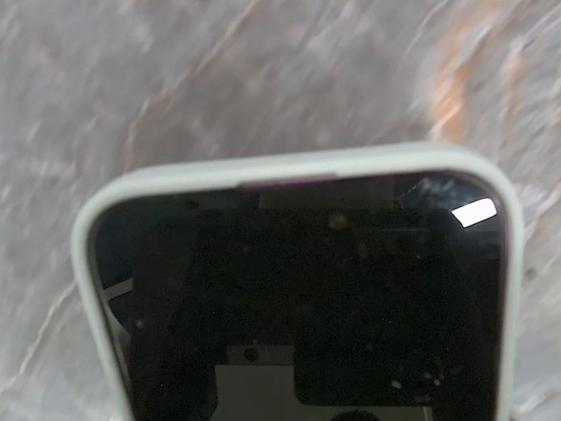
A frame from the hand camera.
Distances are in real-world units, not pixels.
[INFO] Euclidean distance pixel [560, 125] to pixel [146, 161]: 9.4 cm
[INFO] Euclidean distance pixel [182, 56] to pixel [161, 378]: 6.3 cm
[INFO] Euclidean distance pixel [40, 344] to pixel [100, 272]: 4.3 cm
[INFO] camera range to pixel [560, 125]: 9.0 cm
